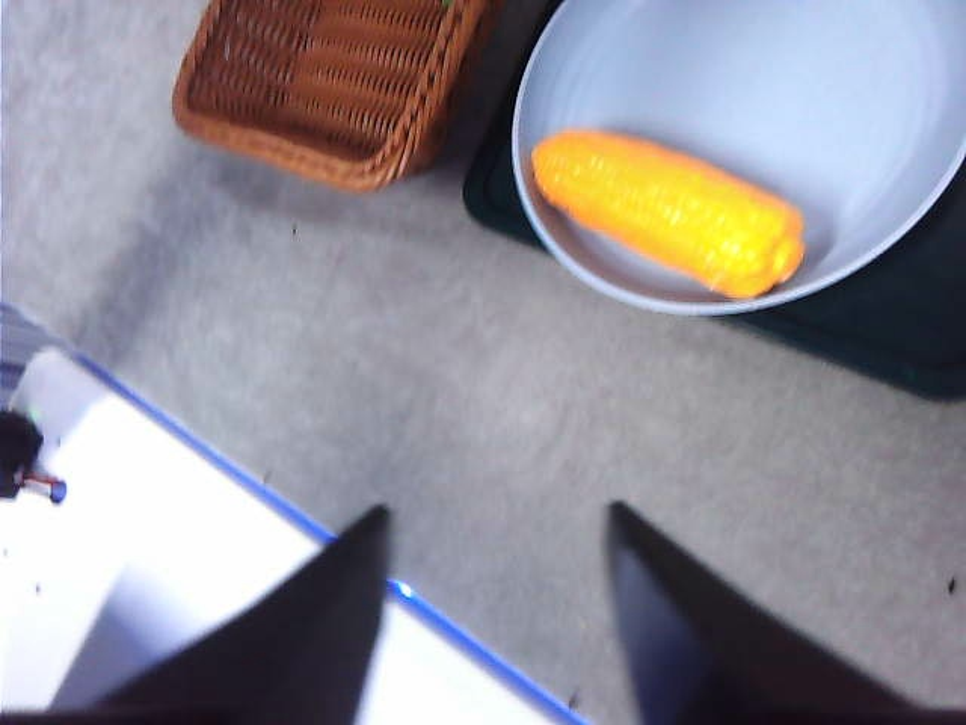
Tip to tip, the orange-yellow corn near (679, 210) measures about 13.1 centimetres.
From the image, the width of the orange-yellow corn near (679, 210) is estimated at 4.5 centimetres.
